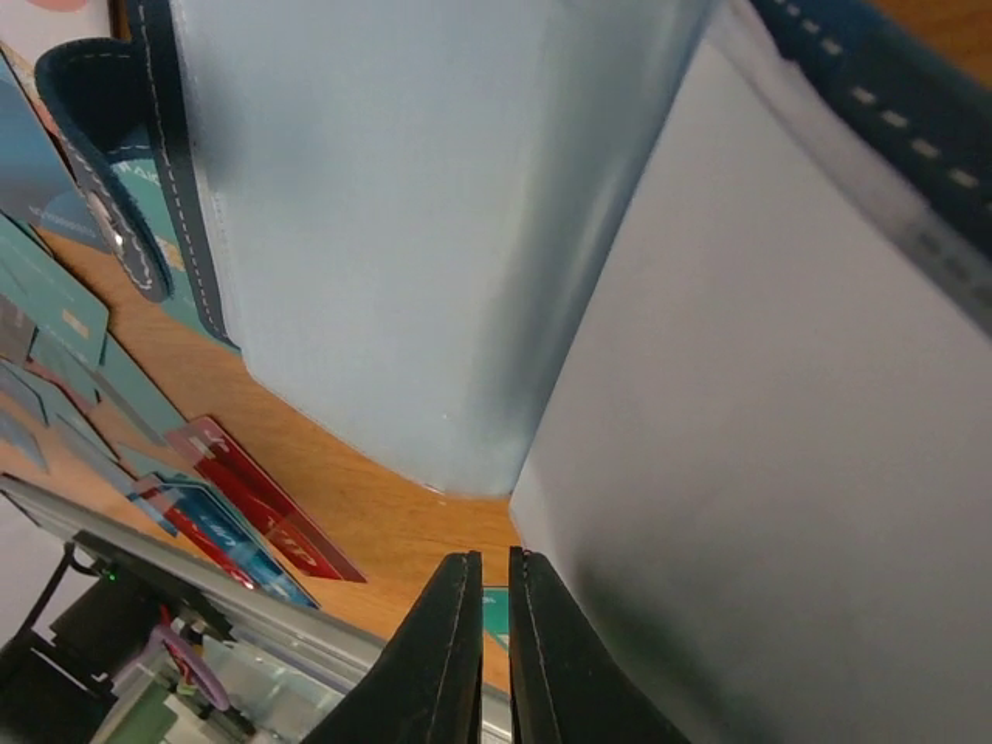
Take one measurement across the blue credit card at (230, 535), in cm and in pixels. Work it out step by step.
Physical span ≈ 8.9 cm
Opposite edges: (174, 482), (307, 607)
Span in pixels = sqrt((307 - 174)^2 + (607 - 482)^2) = 183 px
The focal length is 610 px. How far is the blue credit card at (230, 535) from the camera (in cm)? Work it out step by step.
Distance from the camera = focal length * physical span / span in pixels = 610 * 8.9 / 183 = 29.7 cm
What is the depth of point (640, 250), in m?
0.068
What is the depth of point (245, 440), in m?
0.199
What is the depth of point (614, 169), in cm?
6.3
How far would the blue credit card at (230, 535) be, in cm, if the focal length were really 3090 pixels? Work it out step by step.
Distance from the camera = focal length * physical span / span in pixels = 3090 * 8.9 / 183 = 150.3 cm
